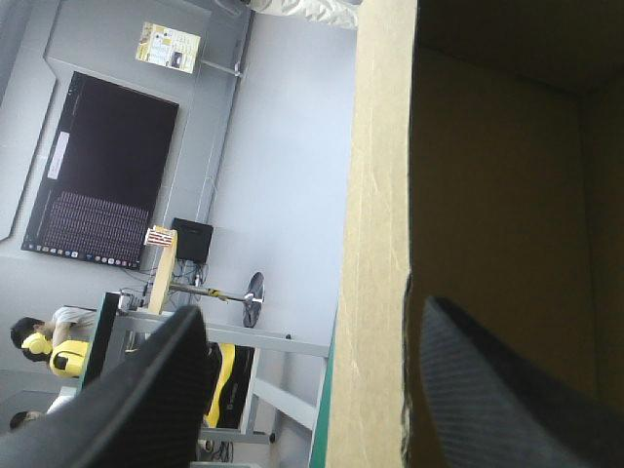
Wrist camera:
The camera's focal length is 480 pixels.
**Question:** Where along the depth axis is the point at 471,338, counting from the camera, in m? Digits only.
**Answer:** 0.094

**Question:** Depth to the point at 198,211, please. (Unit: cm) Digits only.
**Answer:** 641.0

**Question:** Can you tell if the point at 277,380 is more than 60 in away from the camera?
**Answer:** yes

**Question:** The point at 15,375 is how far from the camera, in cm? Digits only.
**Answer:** 525.0

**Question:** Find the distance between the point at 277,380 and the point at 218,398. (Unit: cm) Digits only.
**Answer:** 62.4

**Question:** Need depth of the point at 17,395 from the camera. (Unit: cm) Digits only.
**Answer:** 518.7

